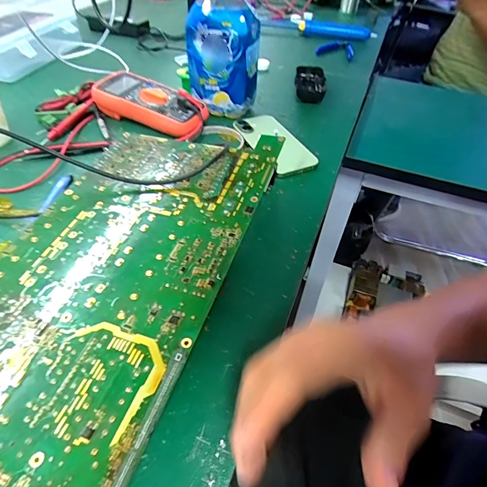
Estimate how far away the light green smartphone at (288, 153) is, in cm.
50.3
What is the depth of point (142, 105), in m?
0.517
